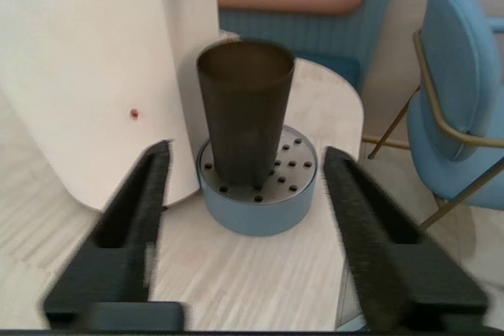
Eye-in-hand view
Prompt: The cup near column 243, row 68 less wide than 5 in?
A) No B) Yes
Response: B

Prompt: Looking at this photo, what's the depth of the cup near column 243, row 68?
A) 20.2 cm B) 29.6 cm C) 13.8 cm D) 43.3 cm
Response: B

